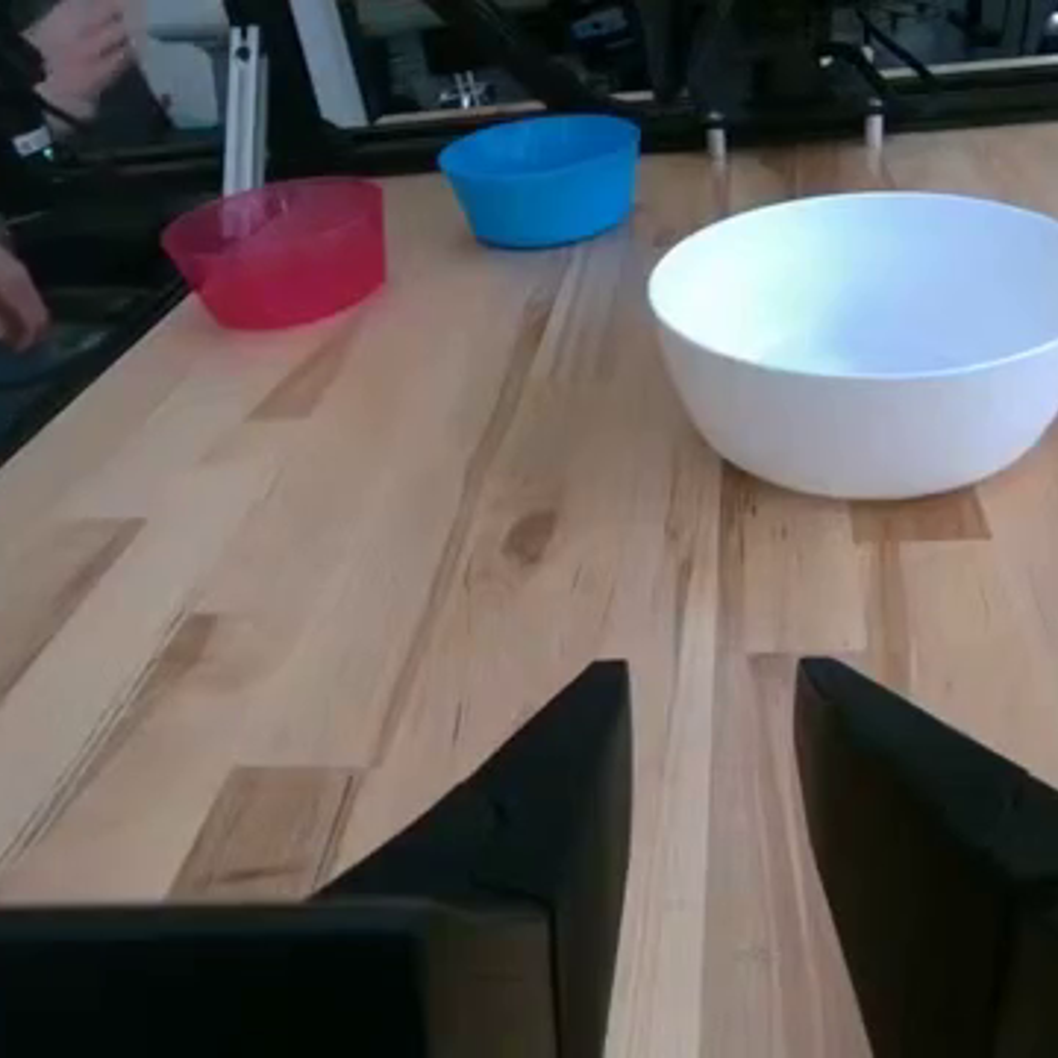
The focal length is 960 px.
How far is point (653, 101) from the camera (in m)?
0.698
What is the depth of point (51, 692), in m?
0.297
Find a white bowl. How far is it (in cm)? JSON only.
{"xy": [883, 318], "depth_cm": 40.0}
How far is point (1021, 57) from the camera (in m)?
0.717
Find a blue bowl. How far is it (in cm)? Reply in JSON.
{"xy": [542, 192], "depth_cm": 53.3}
